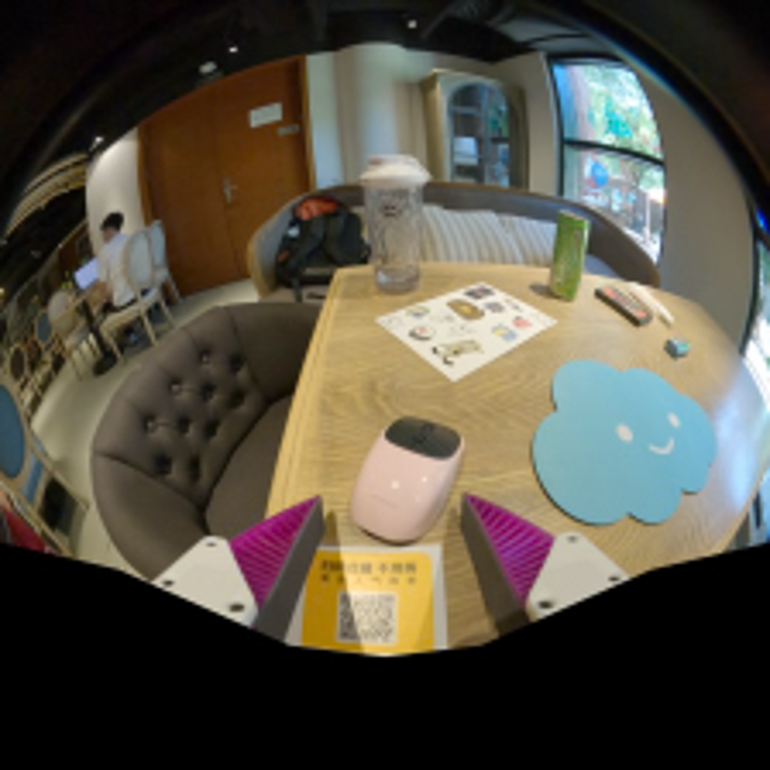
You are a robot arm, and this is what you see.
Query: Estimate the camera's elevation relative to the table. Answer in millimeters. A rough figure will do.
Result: 202 millimetres
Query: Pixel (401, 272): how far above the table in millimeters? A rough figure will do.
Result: 40 millimetres
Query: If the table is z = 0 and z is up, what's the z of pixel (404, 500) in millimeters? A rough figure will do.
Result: 26 millimetres
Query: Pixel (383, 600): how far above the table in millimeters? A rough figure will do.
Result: 0 millimetres
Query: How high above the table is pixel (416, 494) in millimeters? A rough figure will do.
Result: 27 millimetres
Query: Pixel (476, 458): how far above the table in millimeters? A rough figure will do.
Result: 0 millimetres
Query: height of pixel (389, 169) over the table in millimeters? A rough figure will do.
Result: 197 millimetres
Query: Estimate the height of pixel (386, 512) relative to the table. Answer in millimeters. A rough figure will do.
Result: 21 millimetres
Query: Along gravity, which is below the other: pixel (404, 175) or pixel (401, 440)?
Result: pixel (401, 440)
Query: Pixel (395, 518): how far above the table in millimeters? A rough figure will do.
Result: 20 millimetres
